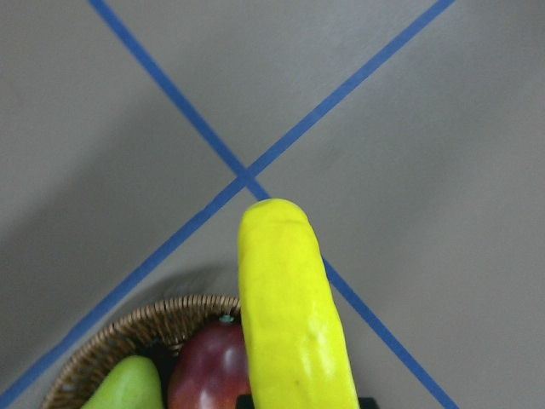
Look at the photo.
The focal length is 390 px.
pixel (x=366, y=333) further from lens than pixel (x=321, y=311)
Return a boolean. true
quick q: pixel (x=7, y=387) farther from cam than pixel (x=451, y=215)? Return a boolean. false
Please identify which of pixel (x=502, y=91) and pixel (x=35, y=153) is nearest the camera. pixel (x=35, y=153)
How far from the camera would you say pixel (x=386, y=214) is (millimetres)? about 368 mm
